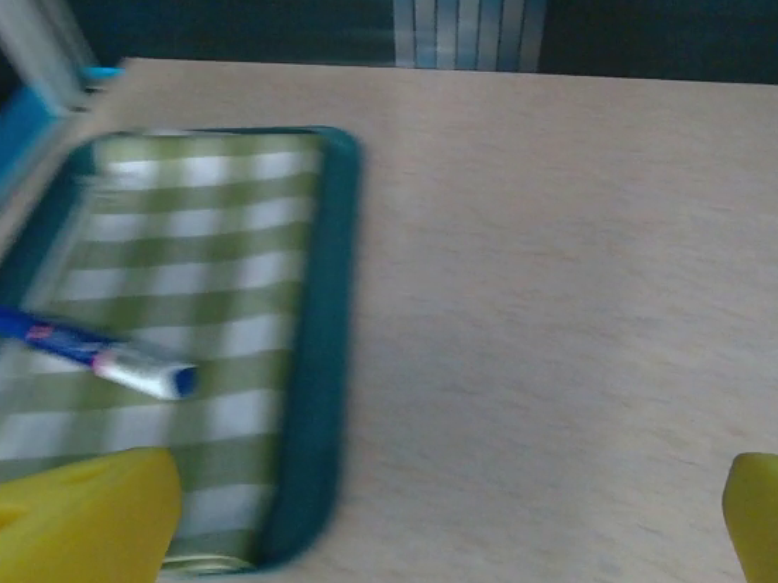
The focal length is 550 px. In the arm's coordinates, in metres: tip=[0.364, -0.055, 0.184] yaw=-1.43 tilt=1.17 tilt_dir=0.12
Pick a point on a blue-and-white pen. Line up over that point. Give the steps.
Blue-and-white pen: at (103, 355)
Where the gripper would land: below the picture
Gap right in the picture ~ -0.173 m
Gap up in the picture ~ 0.115 m
Picture right, in the arm's axes = (cos(yaw), sin(yaw)) = (cos(-1.43), sin(-1.43)) = (0.140, -0.990)
Picture up, in the arm's axes = (-sin(yaw), cos(yaw)) = (0.990, 0.140)
Move = gap right * picture right + gap up * picture up = -0.173 * (0.140, -0.990) + 0.115 * (0.990, 0.140) = (0.090, 0.187) m
Target = tip + move = (0.364, -0.055) + (0.090, 0.187) = (0.454, 0.132) m
Distance to move = sqrt(0.090**2 + 0.187**2) = 0.208 m
Already lined up (within 0.02 m)? 0.208 >= 0.02, so no
